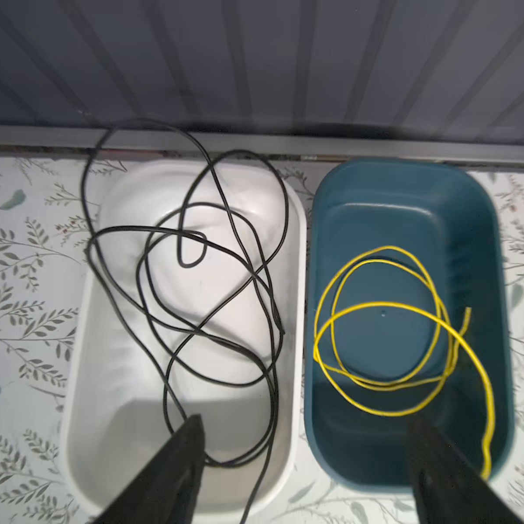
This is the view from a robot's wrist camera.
Input: Would the white tub at <103, 408> get closer to the centre if the camera's view shifted right?
Output: no
Input: If one sentence says the blue tub at <494, 272> is not left of centre and another says the blue tub at <494, 272> is not right of centre, which sentence is correct, the first or the second?
Output: the first
